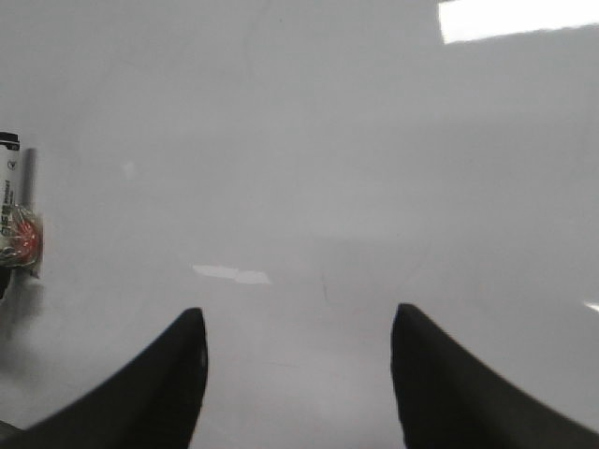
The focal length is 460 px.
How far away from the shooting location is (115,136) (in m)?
0.313

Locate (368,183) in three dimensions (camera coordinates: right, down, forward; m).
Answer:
(0.037, -0.015, 0.239)

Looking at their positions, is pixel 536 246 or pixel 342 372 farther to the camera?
pixel 342 372

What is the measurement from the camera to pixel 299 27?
25.7cm

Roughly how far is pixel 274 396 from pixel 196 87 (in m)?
0.189

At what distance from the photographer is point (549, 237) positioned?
0.205m

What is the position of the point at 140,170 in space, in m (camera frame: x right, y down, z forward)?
(-0.102, -0.028, 0.303)

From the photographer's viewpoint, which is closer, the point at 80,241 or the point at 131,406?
the point at 131,406

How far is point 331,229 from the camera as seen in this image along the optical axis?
0.246 meters

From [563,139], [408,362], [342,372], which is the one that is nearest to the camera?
[408,362]

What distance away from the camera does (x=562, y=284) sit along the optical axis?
0.203 meters

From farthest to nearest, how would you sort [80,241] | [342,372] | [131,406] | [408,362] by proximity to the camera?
[80,241] > [342,372] > [408,362] > [131,406]

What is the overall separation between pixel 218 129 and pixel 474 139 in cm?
14.4

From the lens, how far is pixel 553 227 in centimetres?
20.4

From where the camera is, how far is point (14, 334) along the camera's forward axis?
347mm

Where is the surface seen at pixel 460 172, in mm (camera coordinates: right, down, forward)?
(78, -20, 220)

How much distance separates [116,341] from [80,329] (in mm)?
34

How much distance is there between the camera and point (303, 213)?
9.98 inches

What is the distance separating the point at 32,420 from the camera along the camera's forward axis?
1.092ft

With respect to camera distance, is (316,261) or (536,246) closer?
(536,246)

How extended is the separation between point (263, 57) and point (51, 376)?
26.4 cm

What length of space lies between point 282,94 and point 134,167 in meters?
0.115

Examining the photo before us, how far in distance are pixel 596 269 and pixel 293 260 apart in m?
0.142
